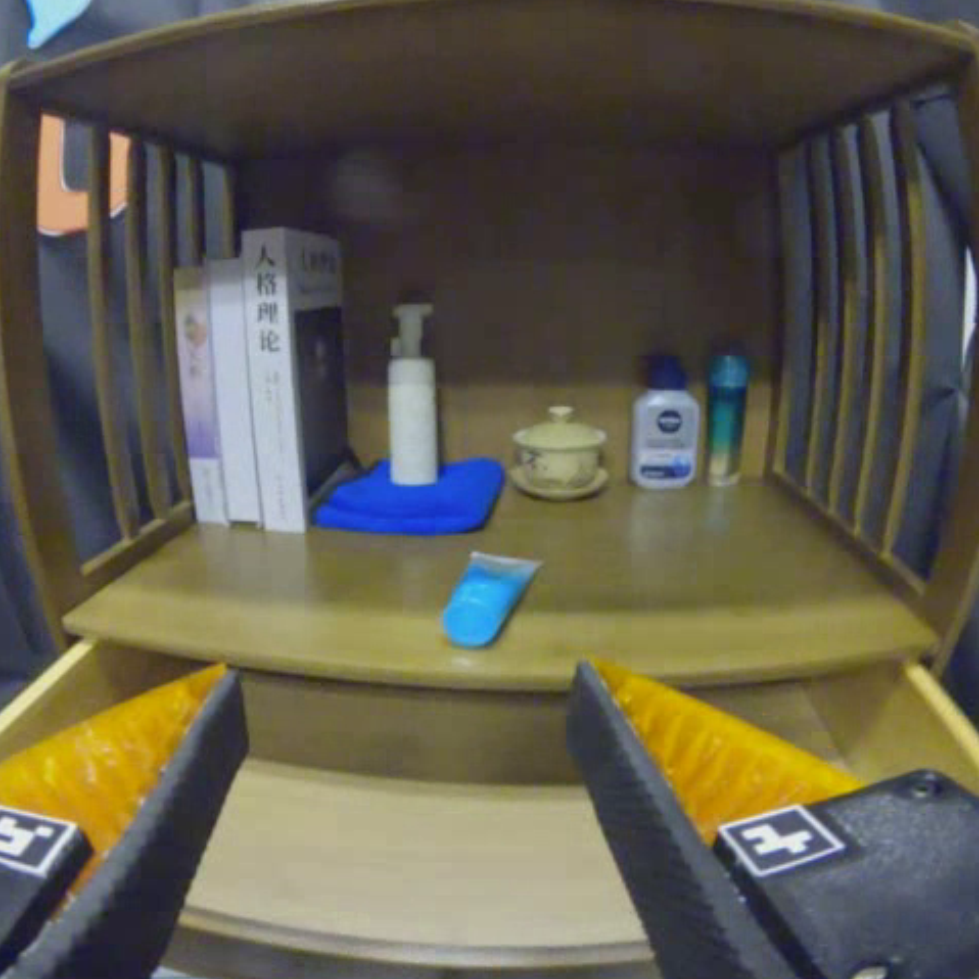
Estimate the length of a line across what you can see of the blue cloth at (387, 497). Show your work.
Real span ≈ 14.0 cm
Edges: (328, 497), (497, 497)
Apparent span = 497 - 328 = 169 px
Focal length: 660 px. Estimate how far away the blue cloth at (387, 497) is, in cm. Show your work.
Distance from the camera = focal length · real span / apparent span = 660 · 14.0 / 169 = 54.7 cm
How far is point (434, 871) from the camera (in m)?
0.277
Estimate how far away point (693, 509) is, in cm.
52.6
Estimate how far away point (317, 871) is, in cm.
27.4
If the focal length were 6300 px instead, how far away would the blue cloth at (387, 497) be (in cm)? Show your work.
Distance from the camera = focal length · real span / apparent span = 6300 · 14.0 / 169 = 521.9 cm
